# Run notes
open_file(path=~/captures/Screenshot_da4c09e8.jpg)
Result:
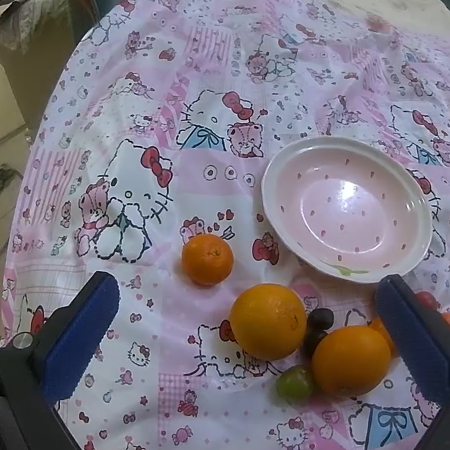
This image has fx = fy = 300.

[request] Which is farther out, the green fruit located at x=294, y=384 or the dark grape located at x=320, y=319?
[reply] The dark grape is deeper.
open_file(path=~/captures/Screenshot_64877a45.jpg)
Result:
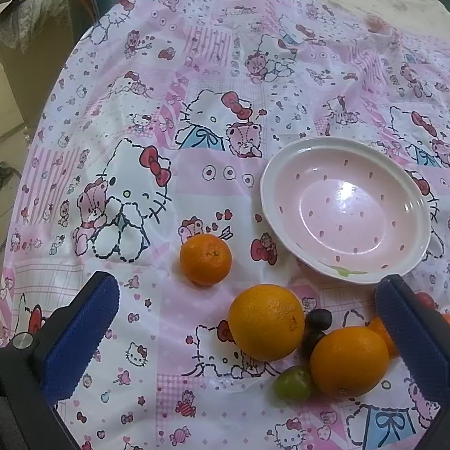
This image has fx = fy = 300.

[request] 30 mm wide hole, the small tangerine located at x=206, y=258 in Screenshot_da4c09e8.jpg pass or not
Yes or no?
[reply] no
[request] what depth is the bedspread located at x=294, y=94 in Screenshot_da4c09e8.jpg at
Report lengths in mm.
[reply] 433 mm.
